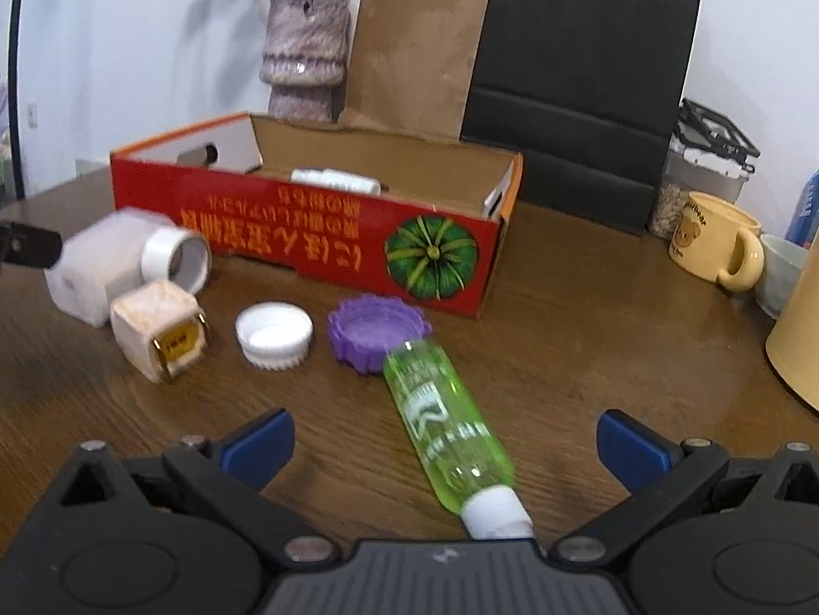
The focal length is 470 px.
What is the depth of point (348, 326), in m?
0.24
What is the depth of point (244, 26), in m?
0.70
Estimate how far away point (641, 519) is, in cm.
6.2
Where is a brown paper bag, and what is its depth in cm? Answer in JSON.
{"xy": [416, 41], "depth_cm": 57.8}
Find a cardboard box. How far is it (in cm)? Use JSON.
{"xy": [422, 242], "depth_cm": 28.9}
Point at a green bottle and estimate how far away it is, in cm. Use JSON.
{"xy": [468, 468], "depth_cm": 16.7}
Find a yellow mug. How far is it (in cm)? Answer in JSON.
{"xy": [714, 242], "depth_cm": 44.0}
